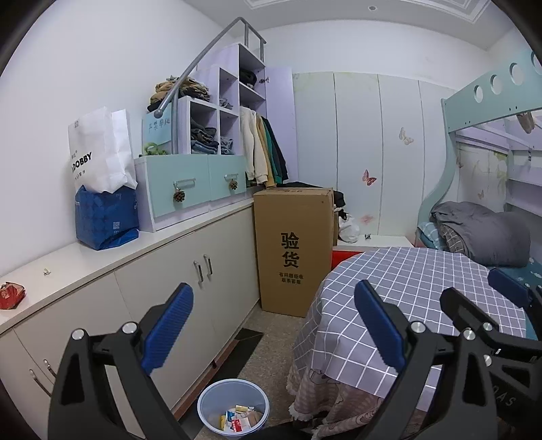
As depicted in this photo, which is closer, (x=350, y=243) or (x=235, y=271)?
(x=235, y=271)

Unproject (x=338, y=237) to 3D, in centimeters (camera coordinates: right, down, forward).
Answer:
(53.1, 8.3, 161.1)

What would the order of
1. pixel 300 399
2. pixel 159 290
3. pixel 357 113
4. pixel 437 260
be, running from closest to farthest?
1. pixel 300 399
2. pixel 437 260
3. pixel 159 290
4. pixel 357 113

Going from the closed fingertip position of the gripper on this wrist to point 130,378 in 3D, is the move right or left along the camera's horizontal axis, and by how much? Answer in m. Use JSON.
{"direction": "left", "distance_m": 0.045}

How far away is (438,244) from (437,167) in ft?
2.283

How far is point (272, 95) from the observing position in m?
1.577

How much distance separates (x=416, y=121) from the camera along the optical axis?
1.296m

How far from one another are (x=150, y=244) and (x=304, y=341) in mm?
555

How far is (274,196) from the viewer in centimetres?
116.3

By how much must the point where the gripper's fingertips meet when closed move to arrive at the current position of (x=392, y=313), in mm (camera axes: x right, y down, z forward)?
(53, 4, -54)

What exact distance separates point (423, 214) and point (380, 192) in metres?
0.449

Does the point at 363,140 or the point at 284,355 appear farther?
the point at 363,140

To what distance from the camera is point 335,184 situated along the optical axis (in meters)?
1.711

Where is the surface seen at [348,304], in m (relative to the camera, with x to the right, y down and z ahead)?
(0.154, 0.157, 0.382)

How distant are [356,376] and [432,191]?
181.6 centimetres

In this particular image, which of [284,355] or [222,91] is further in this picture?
[222,91]

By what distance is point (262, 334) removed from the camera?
118.8 cm

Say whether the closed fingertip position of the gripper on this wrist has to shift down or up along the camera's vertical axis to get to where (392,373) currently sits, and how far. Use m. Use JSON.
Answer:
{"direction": "down", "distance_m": 0.171}

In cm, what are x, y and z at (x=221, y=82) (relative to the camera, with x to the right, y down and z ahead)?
(-35.3, -100.3, 117.0)

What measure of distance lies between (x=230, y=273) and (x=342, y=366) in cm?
87.4

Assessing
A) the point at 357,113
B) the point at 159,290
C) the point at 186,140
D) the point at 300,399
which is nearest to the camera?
the point at 300,399

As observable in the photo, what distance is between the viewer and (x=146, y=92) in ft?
2.822

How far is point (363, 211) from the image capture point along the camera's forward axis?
5.538ft

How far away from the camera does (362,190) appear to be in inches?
64.78

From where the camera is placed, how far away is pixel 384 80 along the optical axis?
128.3cm

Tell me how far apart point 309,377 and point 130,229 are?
2.501 feet

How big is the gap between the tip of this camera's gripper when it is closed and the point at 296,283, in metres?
1.195
